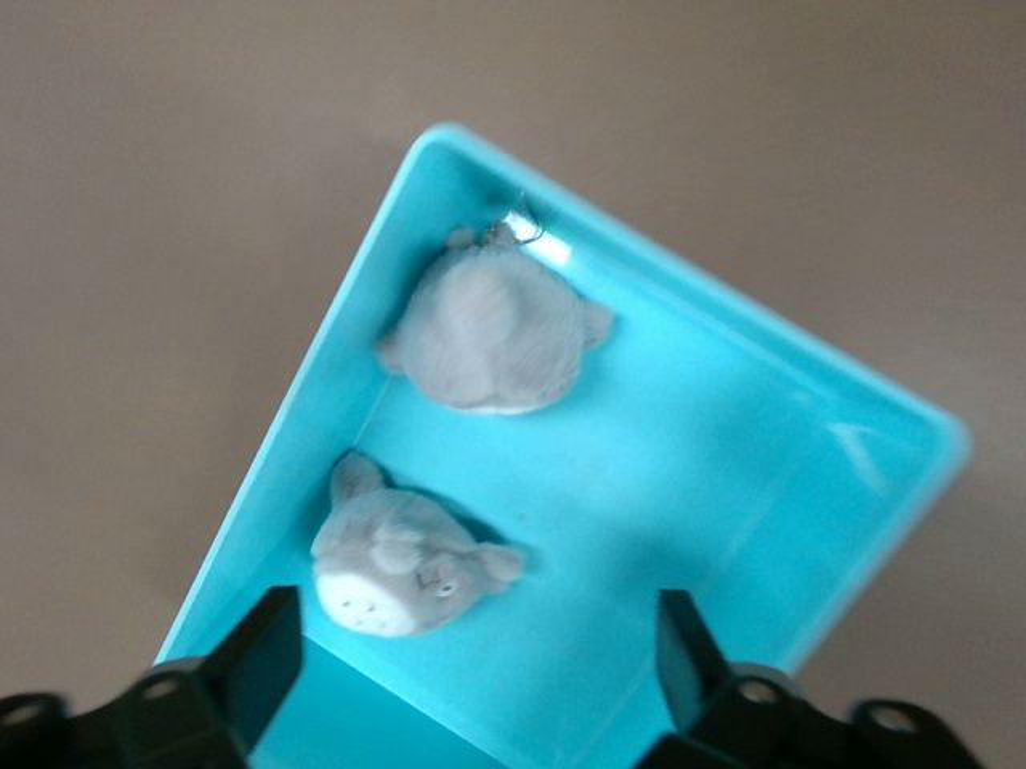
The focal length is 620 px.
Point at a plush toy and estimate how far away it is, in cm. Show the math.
Pixel: (401, 569)
Edge pixels: (359, 632), (437, 505)
Apparent size = √((437 − 359)² + (632 − 505)²) = 149 px
Actual size ≈ 7.8 cm
Distance = focal length × actual size / apparent size = 620 × 7.8 / 149 = 32.5 cm
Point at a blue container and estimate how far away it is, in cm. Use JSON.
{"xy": [725, 460], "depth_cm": 34.3}
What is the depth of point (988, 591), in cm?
33.3
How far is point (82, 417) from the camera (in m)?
0.401
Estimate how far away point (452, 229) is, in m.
0.319
